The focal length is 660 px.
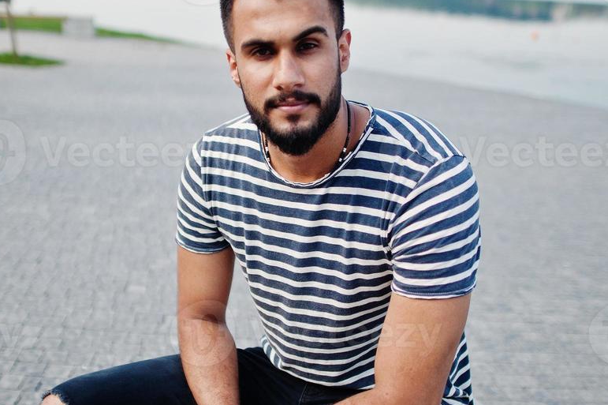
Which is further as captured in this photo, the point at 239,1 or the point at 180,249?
the point at 180,249

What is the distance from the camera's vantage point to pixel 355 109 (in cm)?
211

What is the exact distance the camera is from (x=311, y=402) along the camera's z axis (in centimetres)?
213

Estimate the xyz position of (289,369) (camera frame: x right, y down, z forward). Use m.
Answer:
(-0.05, 0.55, 2.21)

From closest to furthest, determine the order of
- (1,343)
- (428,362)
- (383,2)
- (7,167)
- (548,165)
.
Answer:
(428,362) < (1,343) < (7,167) < (548,165) < (383,2)

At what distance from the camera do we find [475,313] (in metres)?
4.98

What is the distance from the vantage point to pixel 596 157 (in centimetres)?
1024

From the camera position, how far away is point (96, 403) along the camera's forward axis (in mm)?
2086

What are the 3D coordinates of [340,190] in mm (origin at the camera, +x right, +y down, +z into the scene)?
(106, -36, 1988)

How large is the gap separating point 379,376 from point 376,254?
1.14 ft

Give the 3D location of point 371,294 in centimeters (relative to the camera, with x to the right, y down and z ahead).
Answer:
(20, 27, 203)

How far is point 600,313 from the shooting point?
508cm

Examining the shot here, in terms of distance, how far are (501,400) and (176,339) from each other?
1946 millimetres

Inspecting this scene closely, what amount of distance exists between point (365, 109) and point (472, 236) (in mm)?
532

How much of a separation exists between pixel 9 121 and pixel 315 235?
9194mm

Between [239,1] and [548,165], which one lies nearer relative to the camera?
[239,1]

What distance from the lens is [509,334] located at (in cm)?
466

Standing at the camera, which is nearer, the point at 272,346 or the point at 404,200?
the point at 404,200

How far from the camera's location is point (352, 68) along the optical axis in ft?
64.0

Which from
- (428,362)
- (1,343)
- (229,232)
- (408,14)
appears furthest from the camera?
(408,14)

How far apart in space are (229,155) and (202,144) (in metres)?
0.12

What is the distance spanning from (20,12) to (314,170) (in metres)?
27.0

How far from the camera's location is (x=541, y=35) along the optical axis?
38.6m
